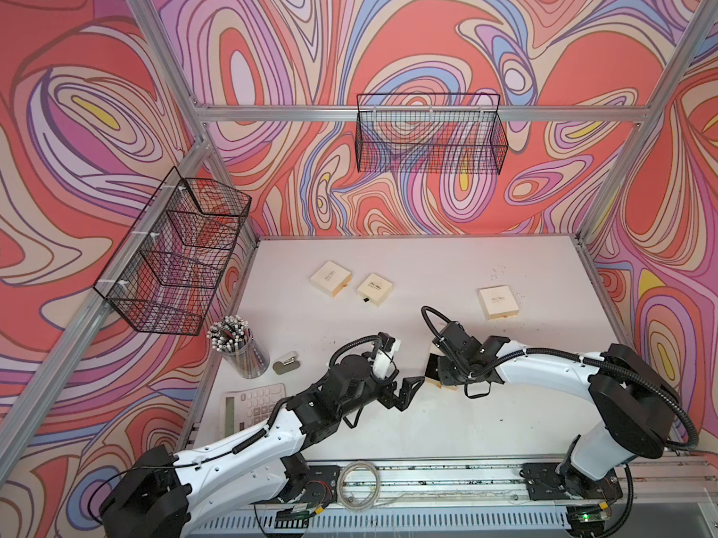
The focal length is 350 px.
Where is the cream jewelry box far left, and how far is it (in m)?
(332, 277), 1.065 m
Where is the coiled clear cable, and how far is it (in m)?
(374, 472), 0.747 m
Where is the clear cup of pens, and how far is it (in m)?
(233, 338), 0.776 m
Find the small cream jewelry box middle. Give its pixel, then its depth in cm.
(374, 289), 104.3 cm
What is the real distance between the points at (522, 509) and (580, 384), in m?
0.41
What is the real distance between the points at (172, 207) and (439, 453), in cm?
82.0
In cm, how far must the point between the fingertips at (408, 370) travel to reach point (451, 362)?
10.2
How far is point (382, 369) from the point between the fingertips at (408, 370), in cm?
11.3
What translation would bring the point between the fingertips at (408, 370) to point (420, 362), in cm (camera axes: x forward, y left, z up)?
12.8, -3.3, -1.5
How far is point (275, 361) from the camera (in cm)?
90.8
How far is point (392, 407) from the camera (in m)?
0.70
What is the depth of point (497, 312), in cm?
99.4
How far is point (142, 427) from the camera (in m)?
0.74
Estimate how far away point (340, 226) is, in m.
1.23
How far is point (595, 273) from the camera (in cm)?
118.5
